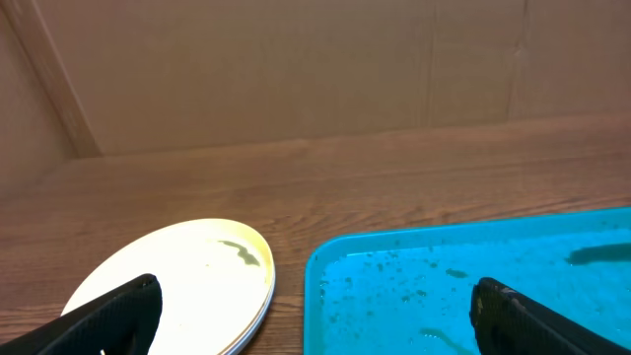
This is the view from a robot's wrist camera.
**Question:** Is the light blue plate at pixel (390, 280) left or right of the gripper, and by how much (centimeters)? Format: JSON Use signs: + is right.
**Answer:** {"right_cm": 7.0}

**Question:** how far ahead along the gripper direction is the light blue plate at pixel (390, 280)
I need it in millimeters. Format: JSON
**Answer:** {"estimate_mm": 157}

